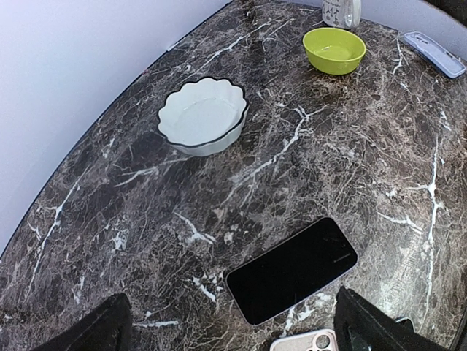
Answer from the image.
| the marble at (x=350, y=146) approach-axis distance ahead of gripper | 25.4 cm |
| L/R of the marble at (x=350, y=146) w.r.t. gripper | right |
